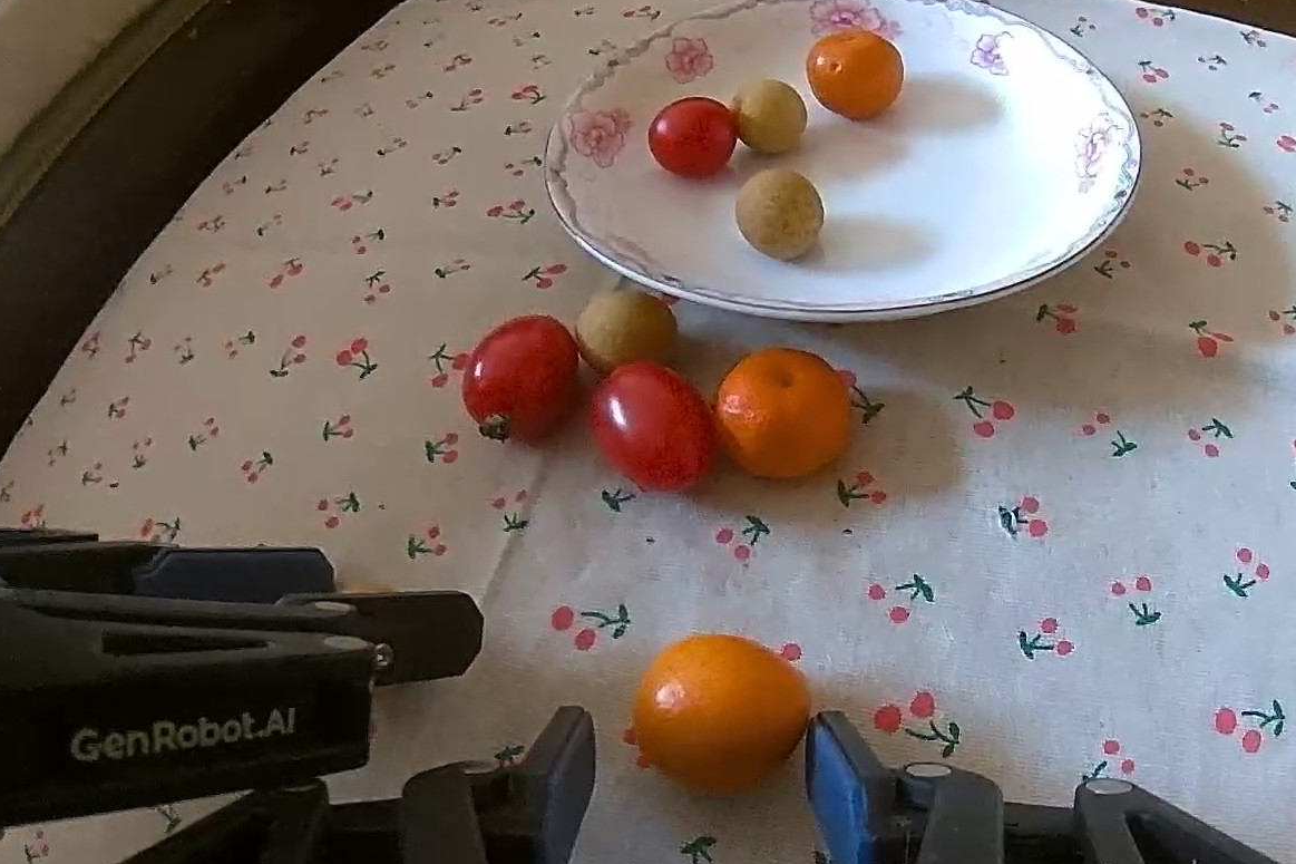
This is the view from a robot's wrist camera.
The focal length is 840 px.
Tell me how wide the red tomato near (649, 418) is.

1.4 inches

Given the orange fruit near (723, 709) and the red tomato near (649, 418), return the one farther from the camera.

the red tomato

